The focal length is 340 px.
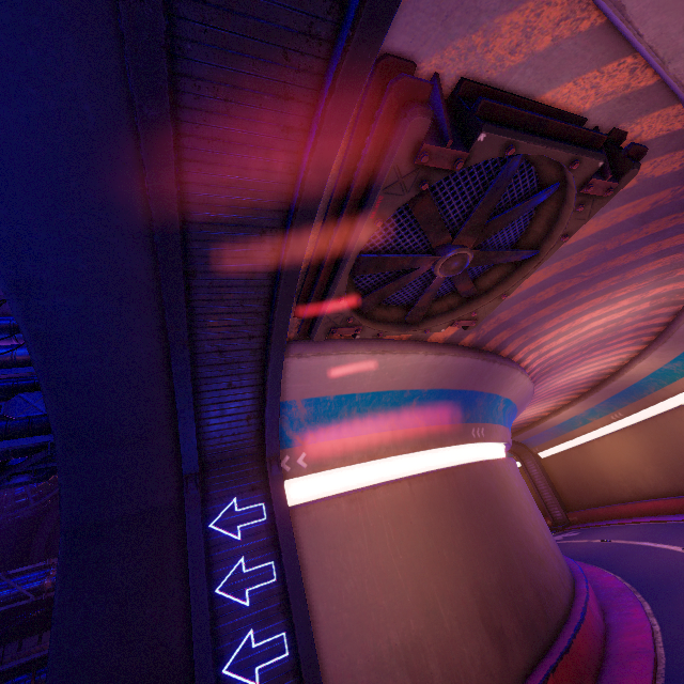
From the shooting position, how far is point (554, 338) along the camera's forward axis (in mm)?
17266

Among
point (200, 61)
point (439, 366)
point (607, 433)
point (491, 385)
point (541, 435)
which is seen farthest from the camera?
point (541, 435)

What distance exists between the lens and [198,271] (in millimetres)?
6438

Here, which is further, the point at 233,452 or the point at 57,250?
the point at 233,452

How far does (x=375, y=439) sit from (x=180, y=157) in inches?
390

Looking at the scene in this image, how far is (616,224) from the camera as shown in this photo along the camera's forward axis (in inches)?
393

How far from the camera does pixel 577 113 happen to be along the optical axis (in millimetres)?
6227

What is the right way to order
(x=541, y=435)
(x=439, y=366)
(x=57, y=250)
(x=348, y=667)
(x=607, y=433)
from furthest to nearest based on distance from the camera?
(x=541, y=435)
(x=607, y=433)
(x=439, y=366)
(x=348, y=667)
(x=57, y=250)

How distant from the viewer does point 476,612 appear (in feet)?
35.4

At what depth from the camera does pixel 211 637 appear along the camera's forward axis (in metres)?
7.37

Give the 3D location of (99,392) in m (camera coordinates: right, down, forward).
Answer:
(-5.54, 1.16, 7.82)

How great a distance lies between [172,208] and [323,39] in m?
2.95

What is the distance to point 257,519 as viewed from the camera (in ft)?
29.7

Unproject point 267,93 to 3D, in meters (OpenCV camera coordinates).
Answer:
(-0.92, -3.08, 4.23)

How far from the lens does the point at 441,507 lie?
12445 millimetres

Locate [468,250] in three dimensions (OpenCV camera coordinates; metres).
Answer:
(2.72, -1.96, 7.34)

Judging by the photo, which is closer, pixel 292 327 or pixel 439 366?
pixel 292 327

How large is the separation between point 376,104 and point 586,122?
14.4ft

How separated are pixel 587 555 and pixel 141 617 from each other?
32.5m

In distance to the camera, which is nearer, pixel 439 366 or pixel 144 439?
pixel 144 439

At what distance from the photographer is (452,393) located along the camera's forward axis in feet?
46.6

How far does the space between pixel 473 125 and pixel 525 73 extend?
1.42 meters

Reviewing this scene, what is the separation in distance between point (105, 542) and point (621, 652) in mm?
17931
